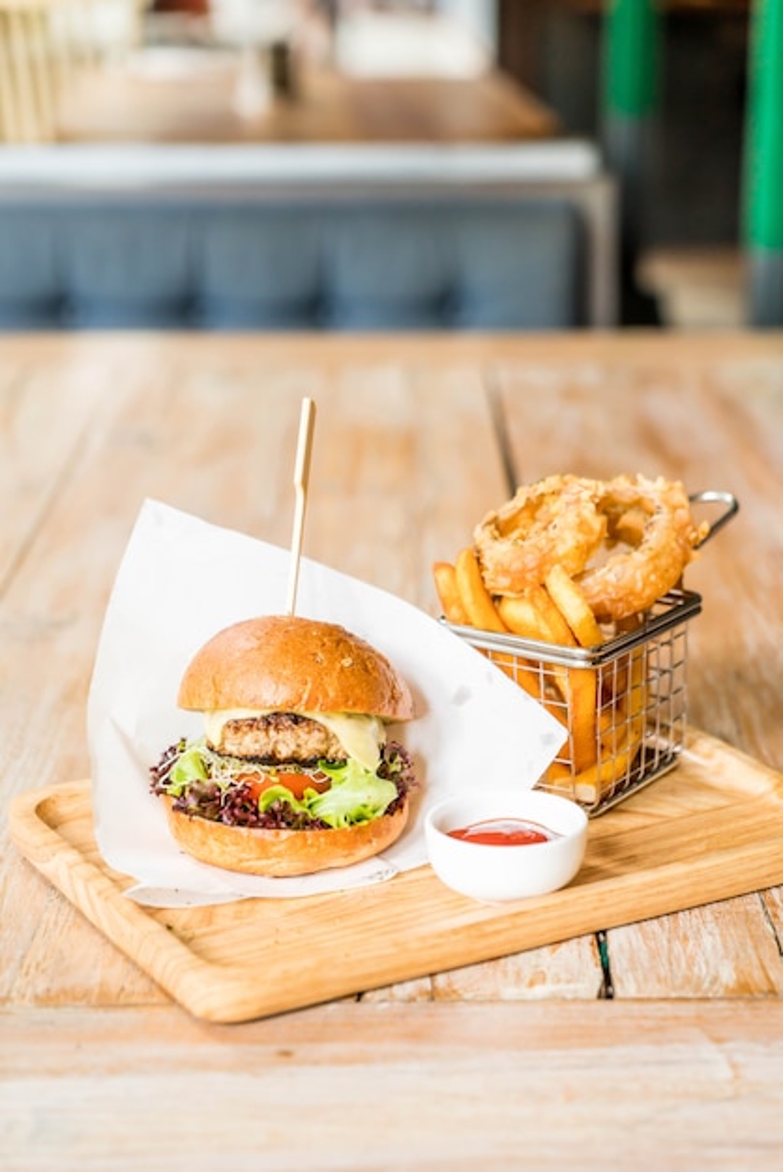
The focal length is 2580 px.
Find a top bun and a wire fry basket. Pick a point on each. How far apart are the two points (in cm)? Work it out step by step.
Top bun: pixel (293, 671), depth ~ 113.5 cm
Wire fry basket: pixel (607, 701), depth ~ 119.2 cm
Difference across the image ~ 14.4 cm
Depth difference = 119.2 - 113.5 = 5.7 cm
Straight-line distance = sqrt(difference across the image**2 + depth difference**2) = sqrt(14.4**2 + 5.7**2) = 15.5 cm
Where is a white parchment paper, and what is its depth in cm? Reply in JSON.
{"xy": [238, 586], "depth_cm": 124.4}
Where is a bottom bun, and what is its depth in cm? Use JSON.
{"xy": [283, 843], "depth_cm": 110.1}
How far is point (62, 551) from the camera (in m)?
1.72
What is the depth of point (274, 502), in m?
1.82
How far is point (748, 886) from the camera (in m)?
1.13
